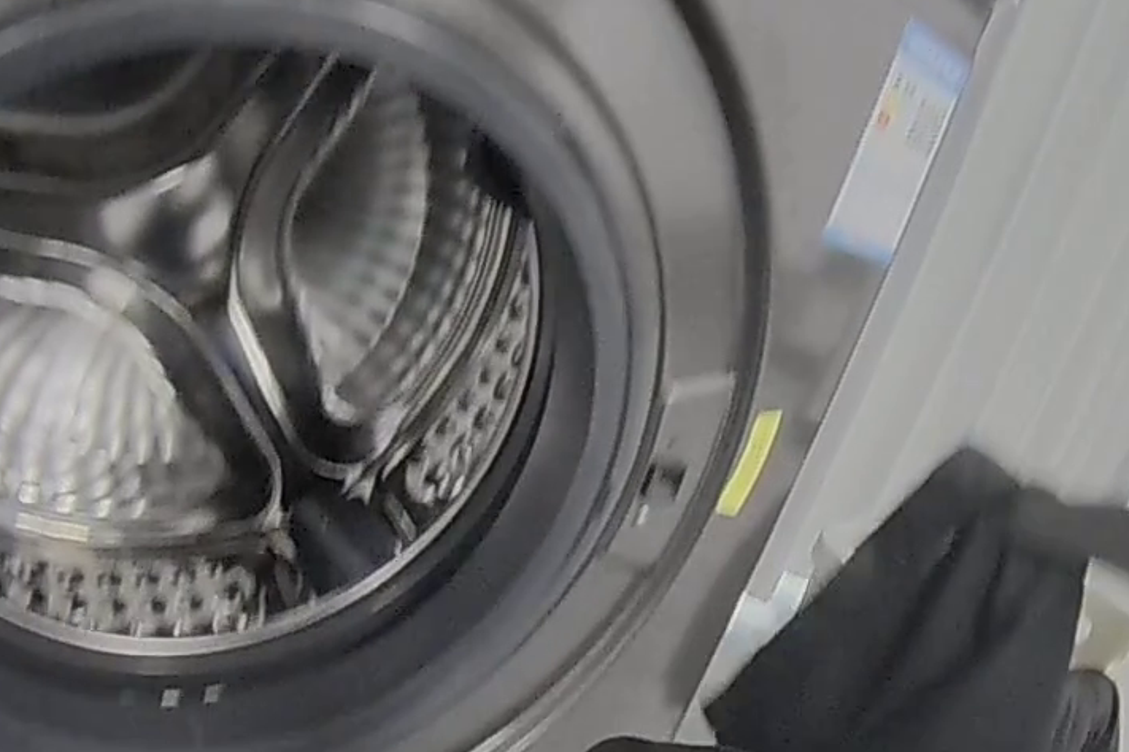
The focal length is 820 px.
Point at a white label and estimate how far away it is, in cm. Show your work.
Pixel: (923, 84)
Edges: (854, 254), (942, 40)
Apparent span = √((942 - 854)² + (254 - 40)²) = 231 px
Actual span ≈ 12.1 cm
Distance = focal length × actual span / apparent span = 820 × 12.1 / 231 = 43.0 cm
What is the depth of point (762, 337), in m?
0.405
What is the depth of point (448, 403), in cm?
64.6
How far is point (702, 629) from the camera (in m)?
0.479
